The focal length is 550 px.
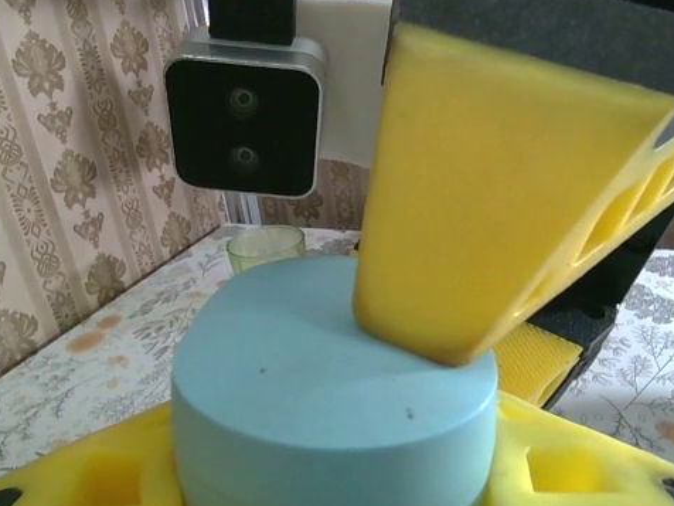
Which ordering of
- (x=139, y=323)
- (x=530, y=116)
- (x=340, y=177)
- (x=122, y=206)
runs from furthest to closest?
(x=340, y=177) > (x=122, y=206) > (x=139, y=323) > (x=530, y=116)

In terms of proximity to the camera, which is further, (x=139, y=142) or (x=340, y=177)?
(x=340, y=177)

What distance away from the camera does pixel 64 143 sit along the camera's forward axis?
2.089ft

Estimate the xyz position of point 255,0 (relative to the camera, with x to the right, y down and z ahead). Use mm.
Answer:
(-21, -66, 139)

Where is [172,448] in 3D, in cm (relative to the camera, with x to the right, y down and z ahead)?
(-2.1, 2.5, 7.1)

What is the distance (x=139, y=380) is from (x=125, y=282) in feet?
0.779

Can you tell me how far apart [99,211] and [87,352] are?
18.8cm

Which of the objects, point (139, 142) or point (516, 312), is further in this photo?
point (139, 142)

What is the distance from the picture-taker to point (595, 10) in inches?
2.70

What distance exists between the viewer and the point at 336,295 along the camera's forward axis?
80 millimetres

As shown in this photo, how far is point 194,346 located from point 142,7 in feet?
2.559

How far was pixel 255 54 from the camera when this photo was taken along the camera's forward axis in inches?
5.62

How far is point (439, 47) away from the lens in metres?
0.056

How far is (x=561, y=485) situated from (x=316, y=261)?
0.152ft

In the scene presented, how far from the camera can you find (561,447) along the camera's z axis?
70mm

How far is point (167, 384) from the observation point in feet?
1.734

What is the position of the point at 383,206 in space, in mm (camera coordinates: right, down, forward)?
(5, -5, 63)

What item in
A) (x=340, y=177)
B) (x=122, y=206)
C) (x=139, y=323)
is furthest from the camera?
(x=340, y=177)

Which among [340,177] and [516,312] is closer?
[516,312]

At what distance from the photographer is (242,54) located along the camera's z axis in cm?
14.2

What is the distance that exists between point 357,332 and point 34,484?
41 mm

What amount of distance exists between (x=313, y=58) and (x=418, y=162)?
0.313 feet

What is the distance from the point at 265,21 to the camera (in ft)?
0.466
